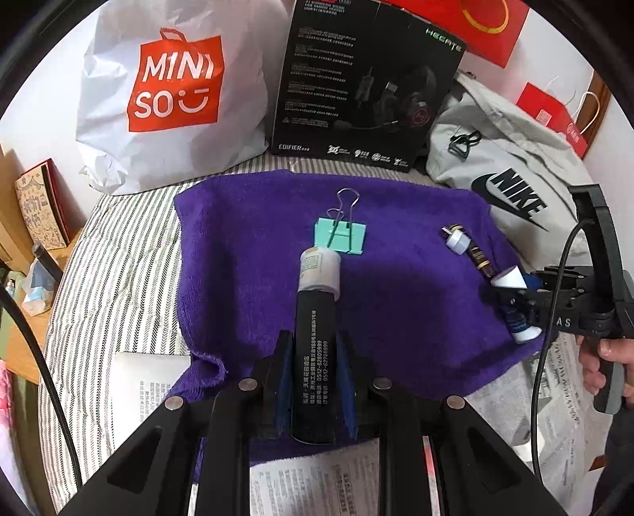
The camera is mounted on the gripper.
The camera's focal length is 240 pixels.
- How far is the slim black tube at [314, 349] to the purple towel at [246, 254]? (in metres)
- 0.110 metres
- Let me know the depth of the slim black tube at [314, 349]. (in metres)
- 0.110 metres
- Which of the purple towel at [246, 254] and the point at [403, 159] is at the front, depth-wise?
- the purple towel at [246, 254]
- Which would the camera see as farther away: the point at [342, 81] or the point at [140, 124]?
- the point at [342, 81]
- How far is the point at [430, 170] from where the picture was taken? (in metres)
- 0.337 metres
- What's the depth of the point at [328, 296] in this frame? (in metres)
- 0.131 metres
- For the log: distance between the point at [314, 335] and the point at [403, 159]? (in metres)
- 0.314 metres
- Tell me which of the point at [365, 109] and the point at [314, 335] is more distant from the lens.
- the point at [365, 109]
